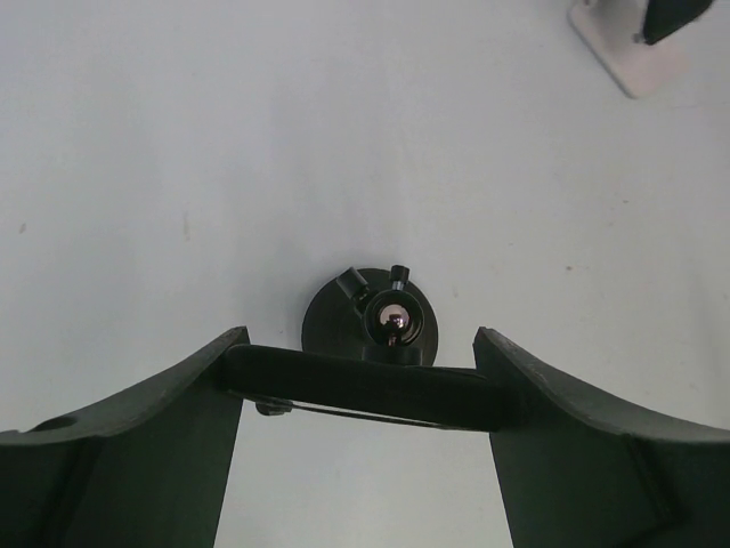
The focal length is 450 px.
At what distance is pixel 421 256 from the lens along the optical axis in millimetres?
394

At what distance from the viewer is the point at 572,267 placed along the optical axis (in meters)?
0.40

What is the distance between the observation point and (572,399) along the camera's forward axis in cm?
8.5

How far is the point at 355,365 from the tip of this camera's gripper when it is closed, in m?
0.03

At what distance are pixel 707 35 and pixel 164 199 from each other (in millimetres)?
542

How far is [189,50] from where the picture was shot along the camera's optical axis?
0.41 meters

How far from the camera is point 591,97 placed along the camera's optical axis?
0.42 metres

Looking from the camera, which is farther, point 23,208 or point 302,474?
point 23,208

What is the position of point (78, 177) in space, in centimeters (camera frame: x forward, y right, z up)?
(39.3, -25.9, 8.9)

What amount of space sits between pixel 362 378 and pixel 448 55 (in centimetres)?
39.7

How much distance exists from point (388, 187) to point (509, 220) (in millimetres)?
113

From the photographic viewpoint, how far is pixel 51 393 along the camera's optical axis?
365 millimetres

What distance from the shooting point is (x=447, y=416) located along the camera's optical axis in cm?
11.2

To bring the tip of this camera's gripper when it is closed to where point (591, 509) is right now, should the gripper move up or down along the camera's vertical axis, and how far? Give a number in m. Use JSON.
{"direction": "down", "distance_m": 0.020}

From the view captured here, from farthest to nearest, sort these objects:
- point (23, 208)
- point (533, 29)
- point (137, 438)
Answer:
point (533, 29) > point (23, 208) > point (137, 438)

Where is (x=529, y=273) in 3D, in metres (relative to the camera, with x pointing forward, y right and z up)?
(0.395, 0.143, 0.004)

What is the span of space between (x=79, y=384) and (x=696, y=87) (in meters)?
0.62

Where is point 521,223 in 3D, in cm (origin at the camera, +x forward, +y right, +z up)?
(40.1, 13.8, 4.9)

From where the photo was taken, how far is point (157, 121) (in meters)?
0.40

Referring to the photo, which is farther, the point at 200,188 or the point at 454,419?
the point at 200,188

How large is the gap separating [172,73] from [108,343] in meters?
0.25

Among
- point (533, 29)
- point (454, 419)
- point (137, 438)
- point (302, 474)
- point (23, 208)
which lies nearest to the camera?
point (137, 438)

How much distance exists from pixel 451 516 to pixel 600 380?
172 mm

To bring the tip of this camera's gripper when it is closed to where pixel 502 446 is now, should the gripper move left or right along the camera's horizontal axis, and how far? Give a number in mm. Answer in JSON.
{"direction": "right", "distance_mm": 37}

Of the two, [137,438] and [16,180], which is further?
[16,180]

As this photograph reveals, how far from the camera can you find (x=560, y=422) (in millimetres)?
81

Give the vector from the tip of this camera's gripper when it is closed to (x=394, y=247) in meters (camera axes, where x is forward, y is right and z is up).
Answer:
(0.244, 0.024, 0.045)
